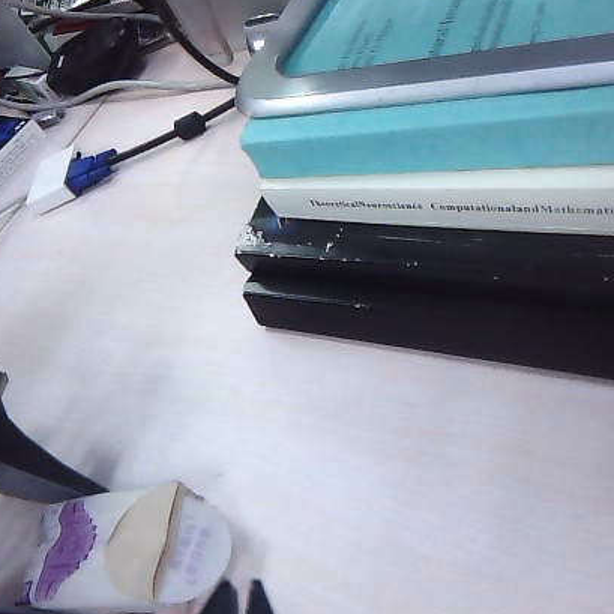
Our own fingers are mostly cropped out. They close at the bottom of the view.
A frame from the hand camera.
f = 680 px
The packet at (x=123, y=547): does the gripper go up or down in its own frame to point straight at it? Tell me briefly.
Go down.
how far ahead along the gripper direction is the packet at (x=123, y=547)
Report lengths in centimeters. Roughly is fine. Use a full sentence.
To be level with the packet at (x=123, y=547), the gripper must still advance 13 cm.
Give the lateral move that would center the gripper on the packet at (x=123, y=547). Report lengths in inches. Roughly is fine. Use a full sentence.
For the fingers to line up with the packet at (x=123, y=547), the hand should shift 3 in to the left.
